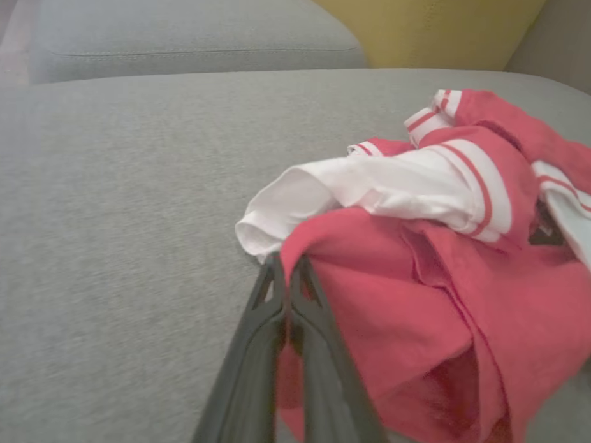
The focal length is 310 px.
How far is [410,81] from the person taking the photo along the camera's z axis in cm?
37.7

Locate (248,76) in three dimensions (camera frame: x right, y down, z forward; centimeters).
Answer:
(-4.9, -15.1, 32.9)

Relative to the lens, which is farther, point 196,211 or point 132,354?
point 196,211

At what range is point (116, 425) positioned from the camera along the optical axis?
109mm

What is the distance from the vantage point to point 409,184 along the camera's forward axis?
12.9 cm

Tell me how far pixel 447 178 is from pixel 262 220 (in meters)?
0.086

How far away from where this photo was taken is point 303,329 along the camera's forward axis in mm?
75

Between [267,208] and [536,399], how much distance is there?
13.1cm

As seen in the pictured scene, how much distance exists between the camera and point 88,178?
18.5cm

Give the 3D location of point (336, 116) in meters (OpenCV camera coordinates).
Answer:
(0.036, -0.093, 0.280)

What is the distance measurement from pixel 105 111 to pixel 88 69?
0.780 ft

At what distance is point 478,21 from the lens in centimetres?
56.4

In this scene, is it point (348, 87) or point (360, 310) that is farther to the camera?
point (348, 87)

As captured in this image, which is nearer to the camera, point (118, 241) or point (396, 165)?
point (396, 165)

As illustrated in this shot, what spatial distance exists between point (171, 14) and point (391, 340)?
0.559 meters

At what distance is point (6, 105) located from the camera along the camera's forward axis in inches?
9.14

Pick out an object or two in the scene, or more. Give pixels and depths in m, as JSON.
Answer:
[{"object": "garment", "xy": [451, 310], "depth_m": 0.113}]

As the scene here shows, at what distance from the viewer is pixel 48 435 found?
0.337 ft
